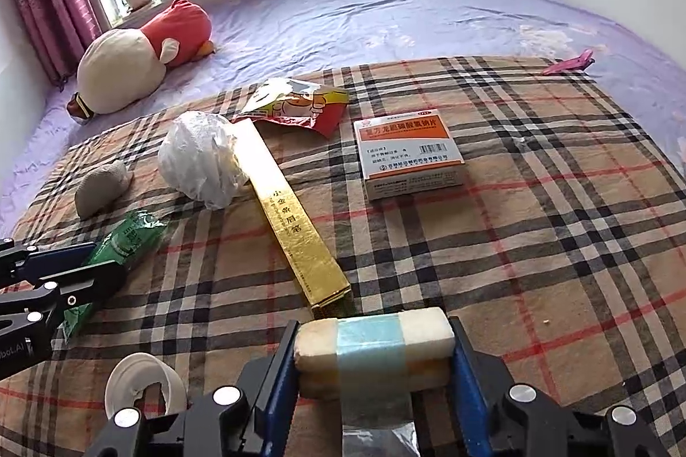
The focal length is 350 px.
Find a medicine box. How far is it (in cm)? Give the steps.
Pixel: (410, 156)
Opposite edges: (359, 162), (456, 144)
Size in pixels = √((456 - 359)² + (162 - 144)²) = 99 px
Actual size ≈ 5.0 cm
Depth = focal length × actual size / size in pixels = 350 × 5.0 / 99 = 17.7 cm
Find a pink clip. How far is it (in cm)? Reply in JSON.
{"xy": [571, 62], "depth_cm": 27.2}
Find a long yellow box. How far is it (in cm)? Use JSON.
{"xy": [292, 222], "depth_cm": 15.5}
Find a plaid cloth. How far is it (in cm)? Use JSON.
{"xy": [579, 262], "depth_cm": 14.0}
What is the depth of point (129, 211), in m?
0.196
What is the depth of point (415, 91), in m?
0.246
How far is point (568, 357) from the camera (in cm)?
11.5
